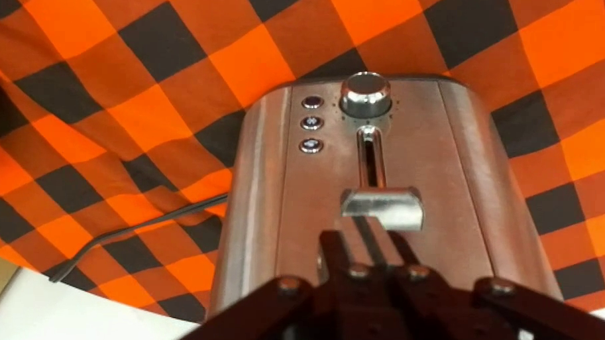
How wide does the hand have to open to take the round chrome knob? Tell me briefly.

Roughly 2.5 centimetres.

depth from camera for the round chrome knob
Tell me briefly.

About 25.2 centimetres from the camera.

